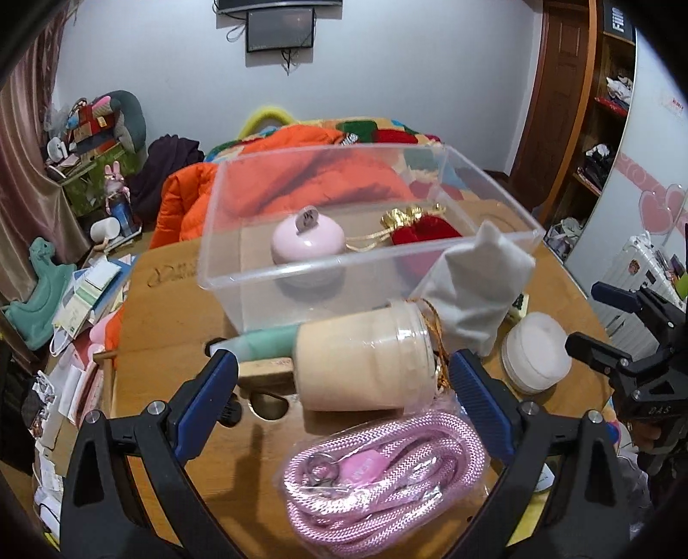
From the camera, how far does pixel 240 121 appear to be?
1403 mm

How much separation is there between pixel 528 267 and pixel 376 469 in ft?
0.525

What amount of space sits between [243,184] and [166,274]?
0.119m

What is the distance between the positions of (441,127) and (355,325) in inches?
85.18

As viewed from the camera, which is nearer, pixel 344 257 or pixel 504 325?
pixel 344 257

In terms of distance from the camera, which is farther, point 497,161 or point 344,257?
point 497,161

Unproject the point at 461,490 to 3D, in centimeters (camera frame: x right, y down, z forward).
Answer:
(6.7, 12.2, 10.3)

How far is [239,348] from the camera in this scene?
163 millimetres

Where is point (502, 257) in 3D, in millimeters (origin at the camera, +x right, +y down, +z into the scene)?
(94, -12, 138)

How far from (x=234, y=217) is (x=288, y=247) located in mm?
83

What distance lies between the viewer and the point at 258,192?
0.256m

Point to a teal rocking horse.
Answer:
(38, 296)

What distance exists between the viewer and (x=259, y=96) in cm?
131.7

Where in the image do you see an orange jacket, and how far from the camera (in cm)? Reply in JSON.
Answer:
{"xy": [295, 136], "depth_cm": 37.2}

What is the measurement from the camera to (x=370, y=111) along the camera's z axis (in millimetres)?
1576

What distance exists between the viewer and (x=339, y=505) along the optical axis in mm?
98

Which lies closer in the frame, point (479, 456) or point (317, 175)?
point (479, 456)

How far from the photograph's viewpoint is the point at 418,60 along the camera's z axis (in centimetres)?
131.3

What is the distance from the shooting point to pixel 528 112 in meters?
1.575
